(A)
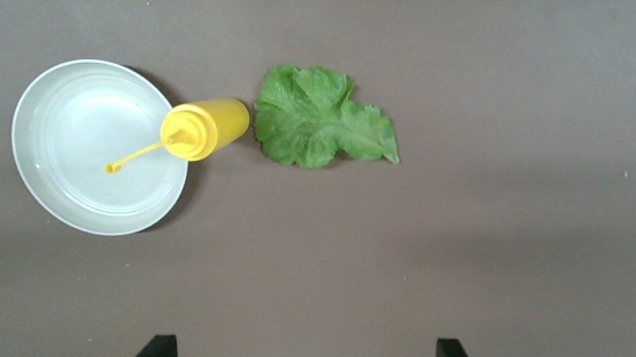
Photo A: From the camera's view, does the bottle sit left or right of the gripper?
left
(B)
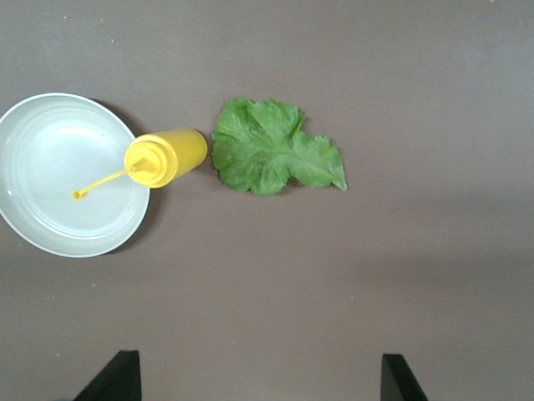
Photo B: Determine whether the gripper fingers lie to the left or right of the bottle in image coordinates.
right
